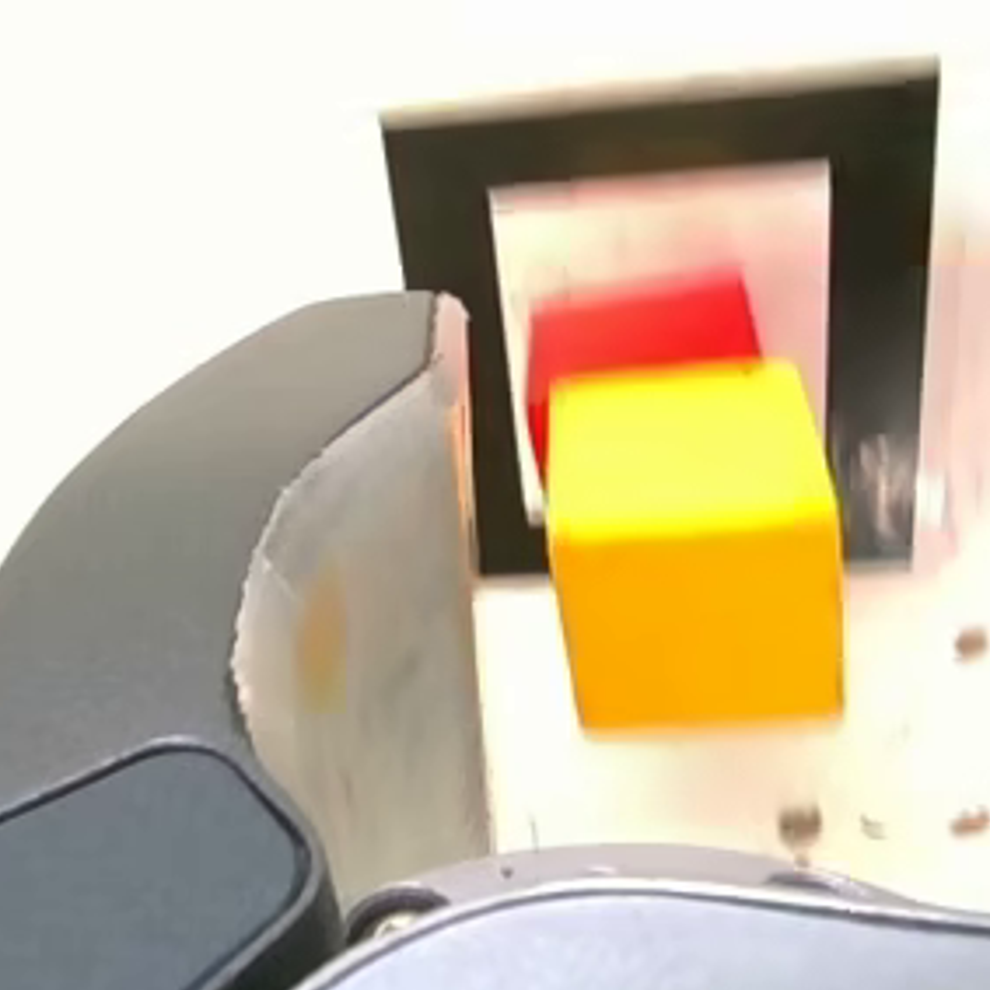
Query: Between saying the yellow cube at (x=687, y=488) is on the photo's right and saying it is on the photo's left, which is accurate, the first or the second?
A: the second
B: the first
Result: B
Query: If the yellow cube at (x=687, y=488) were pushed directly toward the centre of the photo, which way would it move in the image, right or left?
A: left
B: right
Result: A
